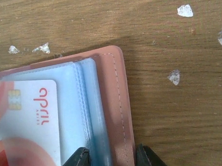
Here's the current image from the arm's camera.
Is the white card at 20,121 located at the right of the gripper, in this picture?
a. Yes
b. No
b
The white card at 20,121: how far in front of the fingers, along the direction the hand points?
1.4 cm.
